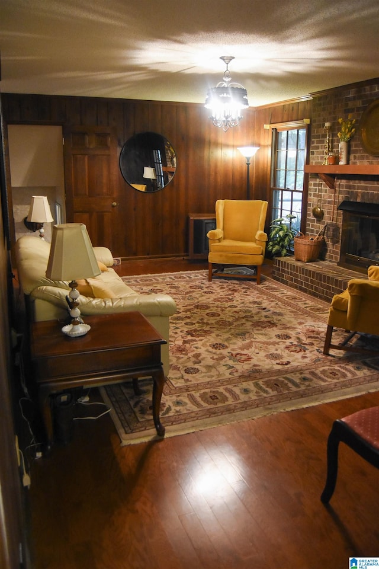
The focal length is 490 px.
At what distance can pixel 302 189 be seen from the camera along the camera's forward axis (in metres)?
7.06

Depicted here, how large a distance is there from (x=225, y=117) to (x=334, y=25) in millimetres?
2038

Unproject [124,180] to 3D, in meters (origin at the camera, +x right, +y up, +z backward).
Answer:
(-0.99, 1.58, -7.39)

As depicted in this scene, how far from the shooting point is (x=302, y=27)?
3348 millimetres

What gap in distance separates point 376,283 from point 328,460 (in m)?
1.83

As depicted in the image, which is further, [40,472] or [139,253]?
[139,253]

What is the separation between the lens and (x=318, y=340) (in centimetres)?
440

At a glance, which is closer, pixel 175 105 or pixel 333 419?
pixel 333 419

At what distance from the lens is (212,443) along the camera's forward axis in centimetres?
279

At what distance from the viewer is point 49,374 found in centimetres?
251

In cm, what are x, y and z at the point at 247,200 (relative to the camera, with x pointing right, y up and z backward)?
(87, 127, -736)

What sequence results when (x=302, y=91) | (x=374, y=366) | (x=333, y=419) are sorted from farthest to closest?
(x=302, y=91) > (x=374, y=366) > (x=333, y=419)

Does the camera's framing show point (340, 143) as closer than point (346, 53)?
No

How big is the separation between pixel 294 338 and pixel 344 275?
153 centimetres

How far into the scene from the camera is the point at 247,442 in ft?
9.18

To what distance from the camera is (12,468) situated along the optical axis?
5.31 feet

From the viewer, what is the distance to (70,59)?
4434mm

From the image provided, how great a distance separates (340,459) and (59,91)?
5.81 m

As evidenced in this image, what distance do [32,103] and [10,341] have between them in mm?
4727

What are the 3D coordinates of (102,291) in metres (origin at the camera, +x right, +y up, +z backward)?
(-0.59, -0.05, -3.29)

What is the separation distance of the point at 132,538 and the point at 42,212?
12.7 ft

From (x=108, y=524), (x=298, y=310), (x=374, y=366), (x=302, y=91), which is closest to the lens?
(x=108, y=524)

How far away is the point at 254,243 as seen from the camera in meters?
6.46
